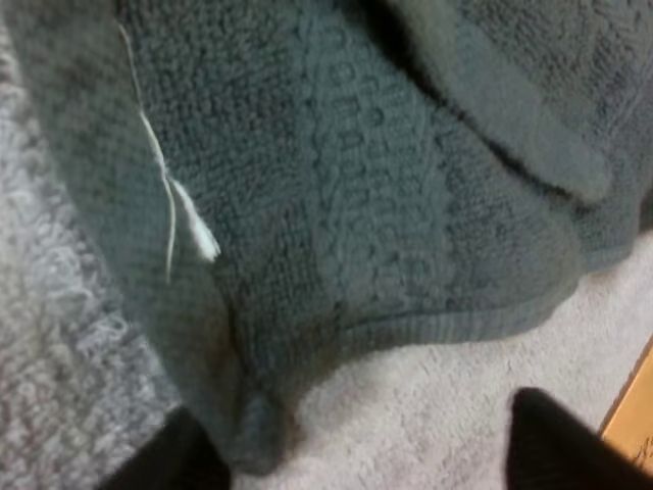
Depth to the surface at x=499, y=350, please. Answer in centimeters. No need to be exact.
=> Looks like 19 centimeters.
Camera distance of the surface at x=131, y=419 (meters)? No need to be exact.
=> It's roughly 0.10 meters from the lens.
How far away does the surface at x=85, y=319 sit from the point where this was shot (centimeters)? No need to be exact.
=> Around 9 centimeters.
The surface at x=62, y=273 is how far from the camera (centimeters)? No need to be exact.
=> Roughly 9 centimeters from the viewpoint.
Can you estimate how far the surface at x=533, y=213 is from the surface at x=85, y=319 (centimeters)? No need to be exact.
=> Estimated: 11 centimeters.
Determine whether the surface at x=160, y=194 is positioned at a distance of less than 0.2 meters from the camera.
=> yes
